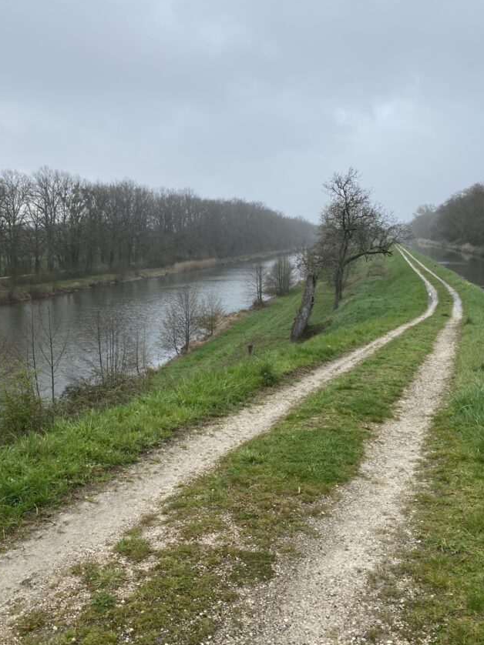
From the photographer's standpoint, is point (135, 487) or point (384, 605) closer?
point (384, 605)

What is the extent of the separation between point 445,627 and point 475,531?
1398mm

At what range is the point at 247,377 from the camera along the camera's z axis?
10.3 metres

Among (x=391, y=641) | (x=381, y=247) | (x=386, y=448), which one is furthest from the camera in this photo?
(x=381, y=247)

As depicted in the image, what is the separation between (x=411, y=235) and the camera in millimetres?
31766

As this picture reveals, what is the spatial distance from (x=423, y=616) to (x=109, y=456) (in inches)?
175

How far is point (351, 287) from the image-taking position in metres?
42.3

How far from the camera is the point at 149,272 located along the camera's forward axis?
71.1 metres

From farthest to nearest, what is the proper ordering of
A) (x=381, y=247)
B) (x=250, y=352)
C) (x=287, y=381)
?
(x=381, y=247), (x=250, y=352), (x=287, y=381)

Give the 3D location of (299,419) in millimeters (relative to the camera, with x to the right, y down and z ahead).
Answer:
(1055, 1772, 8024)

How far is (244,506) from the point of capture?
514 cm

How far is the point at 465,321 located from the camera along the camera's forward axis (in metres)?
18.2

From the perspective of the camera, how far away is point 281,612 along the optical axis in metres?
3.55

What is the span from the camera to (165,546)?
4.40 meters

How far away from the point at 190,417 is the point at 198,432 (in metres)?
0.46

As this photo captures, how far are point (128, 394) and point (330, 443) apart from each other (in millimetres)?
7530

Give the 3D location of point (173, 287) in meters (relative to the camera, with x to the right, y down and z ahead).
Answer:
(-8.88, -4.60, 55.93)

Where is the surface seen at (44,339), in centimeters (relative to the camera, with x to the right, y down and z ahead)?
(-1274, 110, 2780)

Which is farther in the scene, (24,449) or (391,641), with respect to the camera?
(24,449)

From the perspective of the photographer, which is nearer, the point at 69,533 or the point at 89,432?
the point at 69,533

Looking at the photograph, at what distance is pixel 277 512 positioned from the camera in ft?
16.5

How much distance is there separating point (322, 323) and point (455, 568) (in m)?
21.0

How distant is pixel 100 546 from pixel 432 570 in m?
3.18
